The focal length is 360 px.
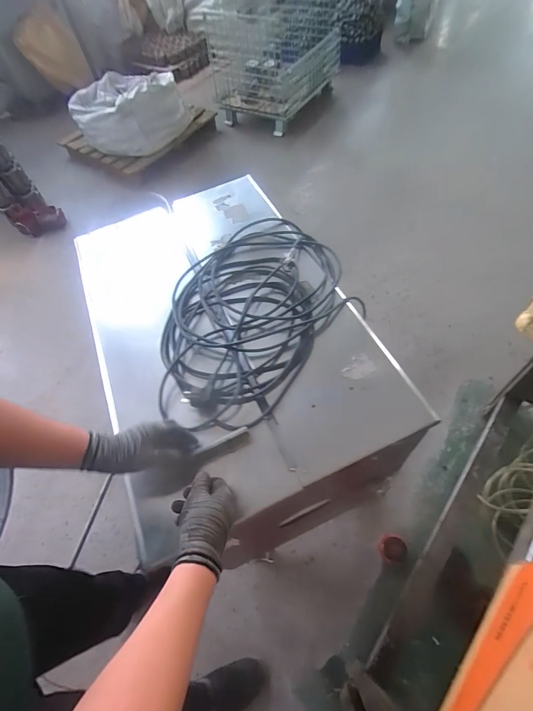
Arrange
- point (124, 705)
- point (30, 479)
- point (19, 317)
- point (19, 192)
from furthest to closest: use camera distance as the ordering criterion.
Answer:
1. point (19, 192)
2. point (19, 317)
3. point (30, 479)
4. point (124, 705)

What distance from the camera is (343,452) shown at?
2.034 ft

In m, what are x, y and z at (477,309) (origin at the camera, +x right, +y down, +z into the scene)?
(0.924, -0.200, 1.568)

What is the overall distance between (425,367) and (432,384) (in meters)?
0.081

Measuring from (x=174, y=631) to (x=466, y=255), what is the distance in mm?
1932

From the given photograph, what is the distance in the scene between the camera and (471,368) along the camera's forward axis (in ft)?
4.666

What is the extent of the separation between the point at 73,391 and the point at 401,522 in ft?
4.881

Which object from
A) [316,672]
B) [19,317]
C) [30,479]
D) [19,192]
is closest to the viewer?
[316,672]

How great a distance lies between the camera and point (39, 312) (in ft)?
6.494

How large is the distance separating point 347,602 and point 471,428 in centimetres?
72.5

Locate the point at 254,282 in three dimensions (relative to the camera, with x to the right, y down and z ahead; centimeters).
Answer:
(-2.8, -17.3, 84.6)

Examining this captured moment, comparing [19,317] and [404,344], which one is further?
[19,317]

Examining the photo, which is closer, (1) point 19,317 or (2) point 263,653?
(2) point 263,653

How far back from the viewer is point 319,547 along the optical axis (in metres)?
1.188

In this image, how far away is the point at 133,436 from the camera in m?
0.568

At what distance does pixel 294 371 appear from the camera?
0.705 metres

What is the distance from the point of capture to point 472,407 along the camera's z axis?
1.336 m

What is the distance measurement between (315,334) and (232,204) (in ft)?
1.655

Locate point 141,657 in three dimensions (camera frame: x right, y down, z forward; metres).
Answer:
(-0.128, 0.310, 0.367)

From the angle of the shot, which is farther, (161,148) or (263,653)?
(161,148)

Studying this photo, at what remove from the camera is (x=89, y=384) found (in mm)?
1691

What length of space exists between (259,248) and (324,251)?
0.171 m

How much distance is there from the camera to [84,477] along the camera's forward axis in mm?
1475
